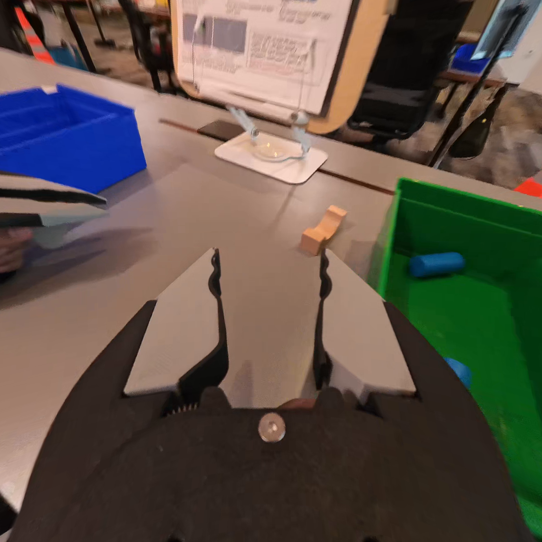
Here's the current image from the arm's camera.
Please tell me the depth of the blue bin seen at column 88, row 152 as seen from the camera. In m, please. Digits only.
0.353
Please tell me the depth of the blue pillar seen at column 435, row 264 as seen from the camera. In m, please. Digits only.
0.300
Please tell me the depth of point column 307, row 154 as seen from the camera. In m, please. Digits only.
0.529
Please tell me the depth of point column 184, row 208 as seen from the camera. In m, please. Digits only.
0.387
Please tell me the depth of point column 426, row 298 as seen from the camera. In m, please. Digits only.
0.299
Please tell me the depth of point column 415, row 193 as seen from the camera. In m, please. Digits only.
0.298
